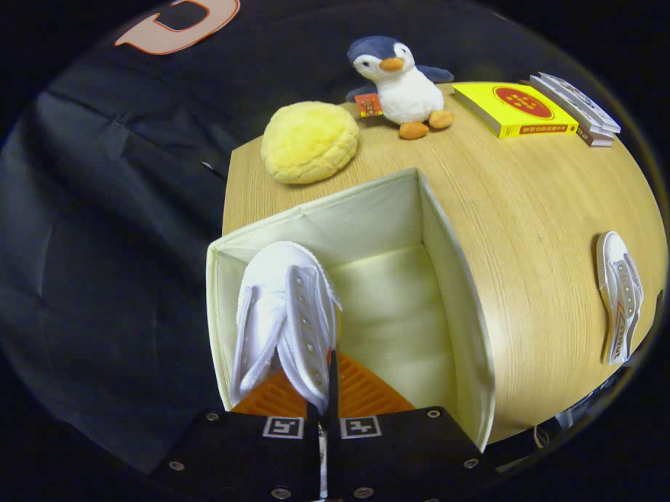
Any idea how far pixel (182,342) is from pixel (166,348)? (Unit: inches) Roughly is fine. My estimate is 3 inches.
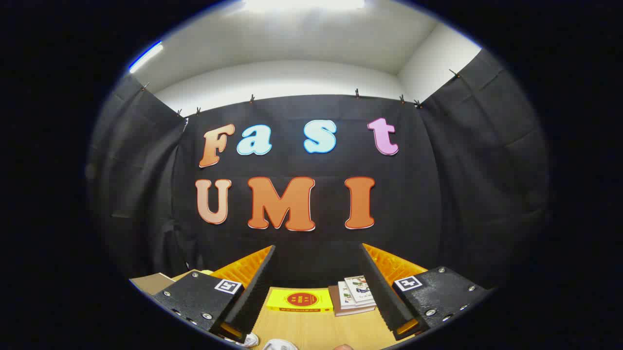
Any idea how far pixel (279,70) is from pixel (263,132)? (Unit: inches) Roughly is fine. My estimate is 55 inches.
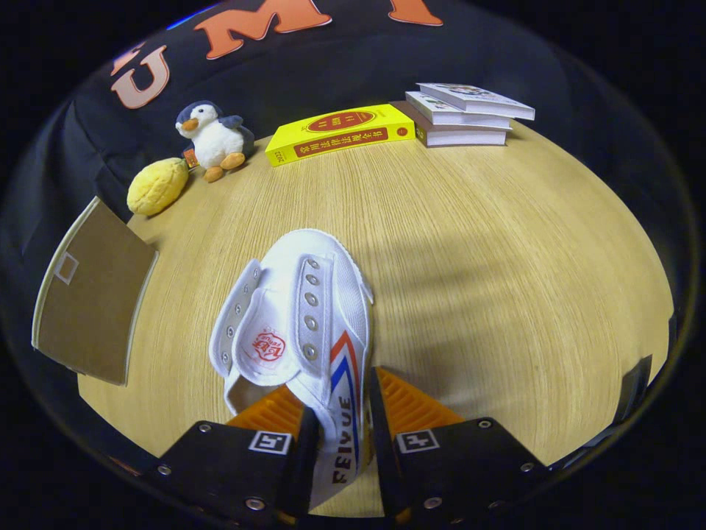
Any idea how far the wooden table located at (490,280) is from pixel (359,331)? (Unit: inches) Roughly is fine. My estimate is 5 inches.
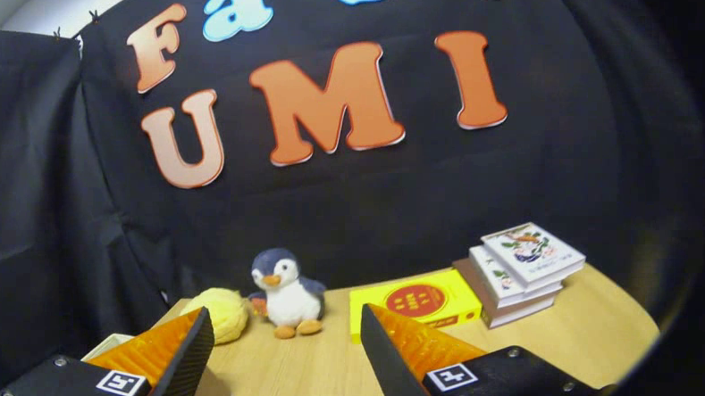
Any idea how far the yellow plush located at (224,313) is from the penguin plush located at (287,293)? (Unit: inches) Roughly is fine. My estimate is 6 inches.
